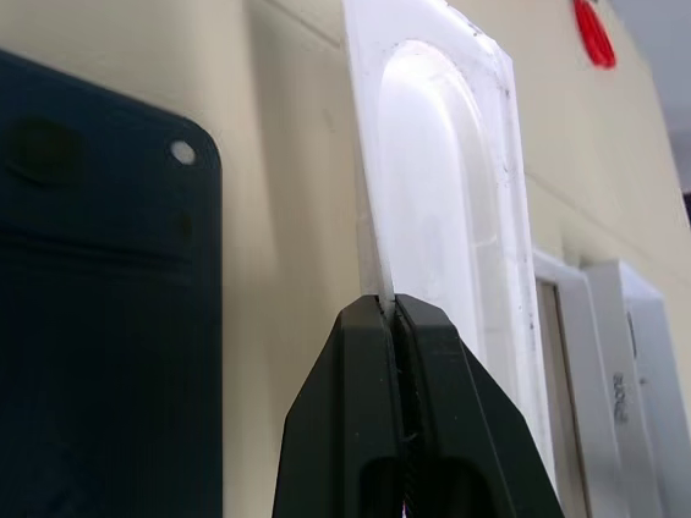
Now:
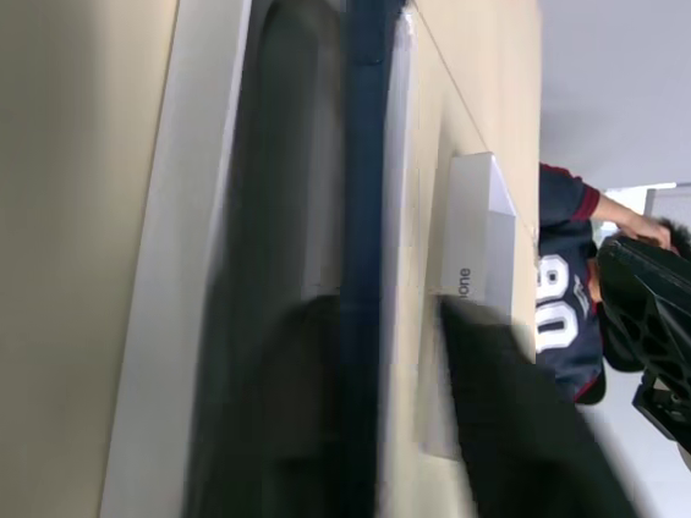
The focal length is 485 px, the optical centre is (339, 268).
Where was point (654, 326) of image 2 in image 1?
out of view
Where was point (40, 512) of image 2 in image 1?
out of view
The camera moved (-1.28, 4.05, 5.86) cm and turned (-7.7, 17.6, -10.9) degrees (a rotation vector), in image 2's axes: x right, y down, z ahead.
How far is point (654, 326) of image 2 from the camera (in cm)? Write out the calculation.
Same point in image 1: out of view, so can't triangulate
Depth by eye ≈ 14.7 cm
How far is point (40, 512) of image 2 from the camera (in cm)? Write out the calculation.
Same point in image 1: out of view, so can't triangulate
Depth by eye ≈ 8.1 cm
